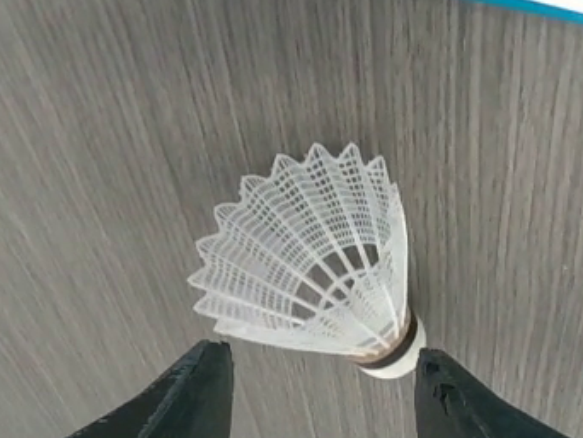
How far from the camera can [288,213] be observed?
0.206 meters

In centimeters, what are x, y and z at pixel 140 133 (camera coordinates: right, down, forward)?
(-4.6, -2.6, 21.2)

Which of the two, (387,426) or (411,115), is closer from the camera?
(411,115)

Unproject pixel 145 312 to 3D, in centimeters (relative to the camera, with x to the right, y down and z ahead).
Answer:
(-5.9, 3.8, 27.3)

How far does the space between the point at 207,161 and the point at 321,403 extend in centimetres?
12.4

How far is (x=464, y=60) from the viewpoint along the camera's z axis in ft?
0.542

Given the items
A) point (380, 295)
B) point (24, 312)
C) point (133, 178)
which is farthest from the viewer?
point (24, 312)

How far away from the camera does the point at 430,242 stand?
0.206 metres

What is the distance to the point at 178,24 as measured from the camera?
0.600 feet

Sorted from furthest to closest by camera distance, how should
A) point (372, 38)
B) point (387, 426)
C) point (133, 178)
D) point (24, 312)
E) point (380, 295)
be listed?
1. point (24, 312)
2. point (387, 426)
3. point (133, 178)
4. point (380, 295)
5. point (372, 38)

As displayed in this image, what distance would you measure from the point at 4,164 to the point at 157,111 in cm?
7.0

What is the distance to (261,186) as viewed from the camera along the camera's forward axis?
0.207 metres

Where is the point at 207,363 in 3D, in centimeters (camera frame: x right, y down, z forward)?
(-1.6, 2.8, 12.6)

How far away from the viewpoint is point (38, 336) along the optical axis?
12.15 inches

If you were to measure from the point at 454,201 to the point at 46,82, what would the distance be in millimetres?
127

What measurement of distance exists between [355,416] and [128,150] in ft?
0.477

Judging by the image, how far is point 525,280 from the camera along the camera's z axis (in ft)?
0.669

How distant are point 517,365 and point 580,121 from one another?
10.0cm

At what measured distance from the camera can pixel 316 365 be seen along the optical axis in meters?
0.264

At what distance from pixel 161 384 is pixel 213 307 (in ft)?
0.343

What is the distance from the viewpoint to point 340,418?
0.284 meters

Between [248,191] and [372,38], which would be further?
[248,191]

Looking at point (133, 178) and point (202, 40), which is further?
point (133, 178)
